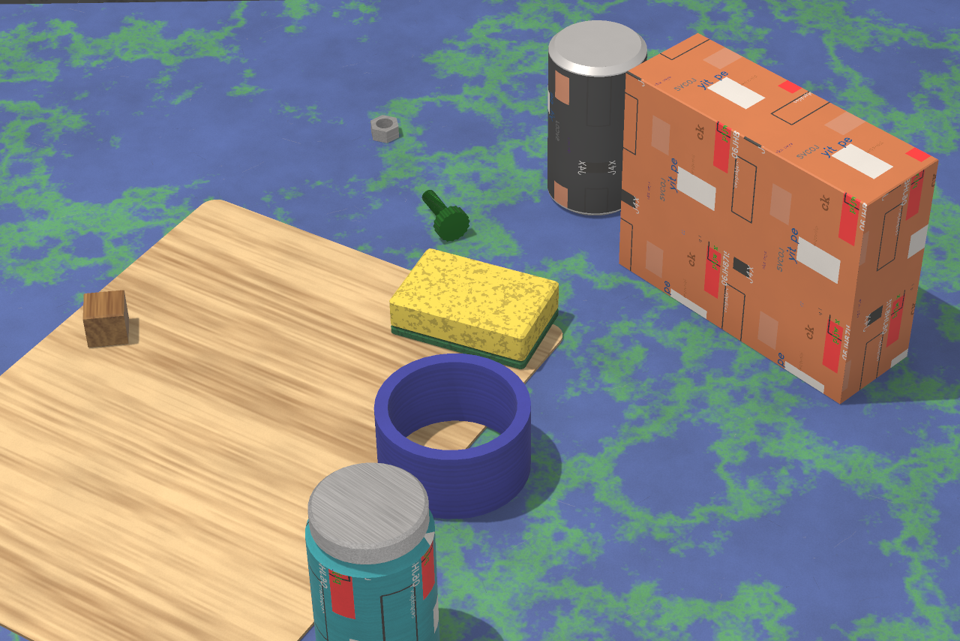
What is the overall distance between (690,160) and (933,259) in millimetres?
213

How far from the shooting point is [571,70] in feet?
4.300

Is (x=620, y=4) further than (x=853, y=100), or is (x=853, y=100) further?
(x=620, y=4)

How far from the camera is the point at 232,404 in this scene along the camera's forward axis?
4.065 ft

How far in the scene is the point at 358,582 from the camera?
1006mm

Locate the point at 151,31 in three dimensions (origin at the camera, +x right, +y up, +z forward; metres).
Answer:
(-0.260, 0.229, 1.579)

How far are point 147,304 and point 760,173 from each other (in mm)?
414

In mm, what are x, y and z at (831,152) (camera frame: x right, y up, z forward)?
(207, 99, 1173)

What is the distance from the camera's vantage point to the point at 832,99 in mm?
1490

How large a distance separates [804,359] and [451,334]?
0.727 feet

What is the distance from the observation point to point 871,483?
3.873ft

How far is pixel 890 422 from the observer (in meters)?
1.220

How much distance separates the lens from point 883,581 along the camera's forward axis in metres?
1.121

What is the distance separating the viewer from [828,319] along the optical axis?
3.952 ft

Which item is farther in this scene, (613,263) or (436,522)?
(613,263)

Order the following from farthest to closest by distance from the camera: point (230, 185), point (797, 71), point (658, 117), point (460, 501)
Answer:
point (797, 71) → point (230, 185) → point (658, 117) → point (460, 501)

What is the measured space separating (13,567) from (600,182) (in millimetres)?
477
